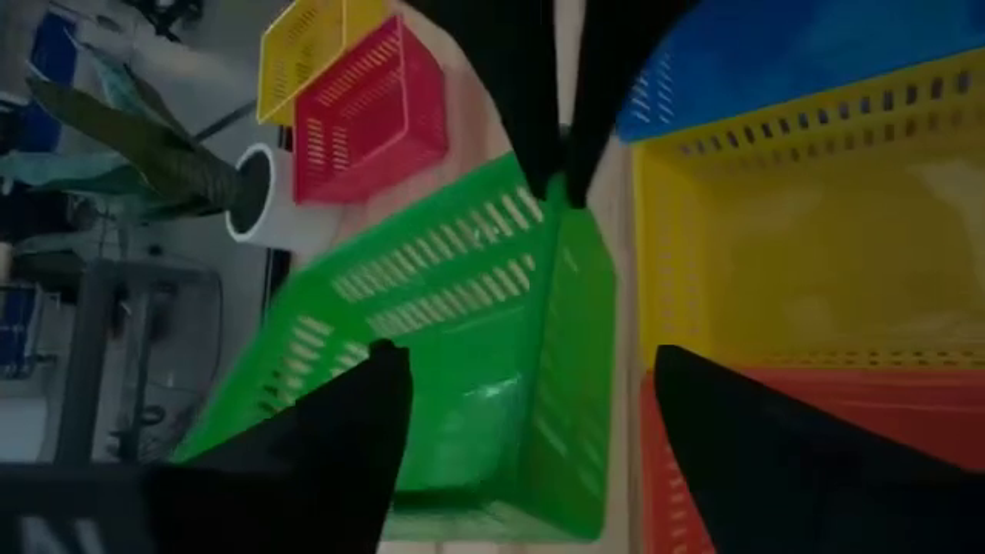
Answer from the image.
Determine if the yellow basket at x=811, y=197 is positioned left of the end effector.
no
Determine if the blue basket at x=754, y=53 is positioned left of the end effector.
no
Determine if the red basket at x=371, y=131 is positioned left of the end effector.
yes
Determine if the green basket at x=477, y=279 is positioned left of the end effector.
yes
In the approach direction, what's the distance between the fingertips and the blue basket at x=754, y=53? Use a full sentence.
Measured along the approach axis, the fingertips are short of the blue basket at x=754, y=53 by 19.5 cm.
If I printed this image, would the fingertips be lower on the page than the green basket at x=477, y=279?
Yes.
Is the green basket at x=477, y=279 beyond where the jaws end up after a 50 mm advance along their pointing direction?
yes
